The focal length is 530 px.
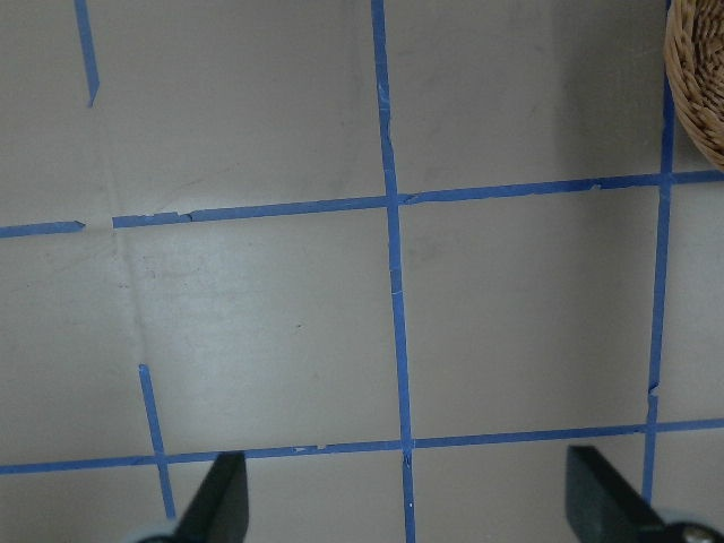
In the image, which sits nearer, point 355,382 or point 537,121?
point 537,121

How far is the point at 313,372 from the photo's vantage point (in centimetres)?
49.9

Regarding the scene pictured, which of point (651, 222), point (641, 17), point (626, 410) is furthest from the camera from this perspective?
point (626, 410)

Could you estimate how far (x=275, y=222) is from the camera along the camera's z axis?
1.526 feet

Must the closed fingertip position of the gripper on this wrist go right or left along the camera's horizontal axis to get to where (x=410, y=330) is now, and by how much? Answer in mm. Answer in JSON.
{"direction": "right", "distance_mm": 31}

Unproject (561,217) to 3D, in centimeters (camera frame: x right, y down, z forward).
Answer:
(17.4, -4.9, 46.2)

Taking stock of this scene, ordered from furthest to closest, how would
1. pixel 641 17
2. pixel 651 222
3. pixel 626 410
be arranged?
pixel 626 410
pixel 651 222
pixel 641 17

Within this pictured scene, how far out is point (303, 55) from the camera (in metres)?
0.432

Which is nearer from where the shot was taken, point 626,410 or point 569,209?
point 569,209

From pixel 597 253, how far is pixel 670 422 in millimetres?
189

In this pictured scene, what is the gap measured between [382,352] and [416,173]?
0.168m

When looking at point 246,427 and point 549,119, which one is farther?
point 246,427

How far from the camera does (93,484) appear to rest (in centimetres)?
52.9

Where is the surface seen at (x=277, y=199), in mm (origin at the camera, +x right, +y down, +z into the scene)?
(-75, -65, 460)

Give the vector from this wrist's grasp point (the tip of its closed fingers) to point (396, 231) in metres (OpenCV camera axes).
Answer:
(0.017, -0.095, 0.306)

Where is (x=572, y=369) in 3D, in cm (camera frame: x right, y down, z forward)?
(19.8, 9.1, 49.6)

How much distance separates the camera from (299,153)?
0.451m

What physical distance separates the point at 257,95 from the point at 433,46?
0.151 metres

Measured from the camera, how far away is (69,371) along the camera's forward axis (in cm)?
50.1

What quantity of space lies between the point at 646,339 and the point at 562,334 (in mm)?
79

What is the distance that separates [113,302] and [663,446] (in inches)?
21.49

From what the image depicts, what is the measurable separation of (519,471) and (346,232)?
0.295m

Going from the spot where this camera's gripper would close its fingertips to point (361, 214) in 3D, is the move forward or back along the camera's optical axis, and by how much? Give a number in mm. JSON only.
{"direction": "forward", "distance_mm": 302}

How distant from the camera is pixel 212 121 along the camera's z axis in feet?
1.461

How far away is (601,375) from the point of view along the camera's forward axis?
498 millimetres

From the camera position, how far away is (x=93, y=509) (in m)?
0.537

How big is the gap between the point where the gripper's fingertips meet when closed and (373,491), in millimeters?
403
